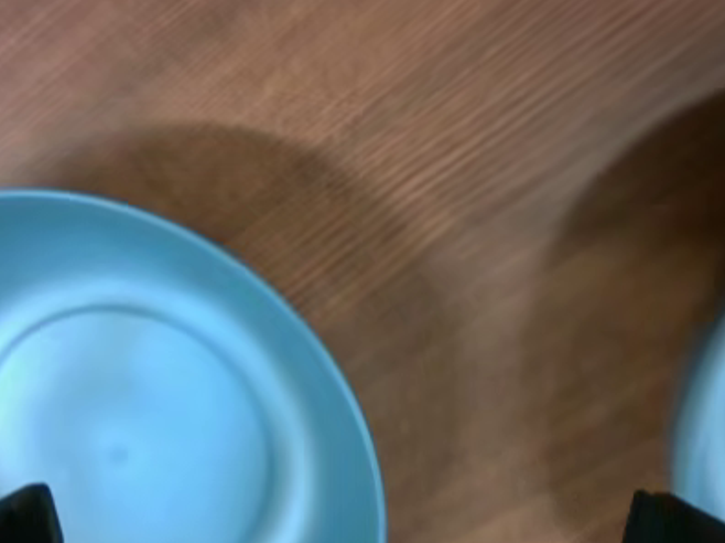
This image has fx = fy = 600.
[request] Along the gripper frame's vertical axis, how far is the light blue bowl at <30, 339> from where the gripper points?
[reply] 0.035 m down
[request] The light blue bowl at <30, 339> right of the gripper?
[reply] no
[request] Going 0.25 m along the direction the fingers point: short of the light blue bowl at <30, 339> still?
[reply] no
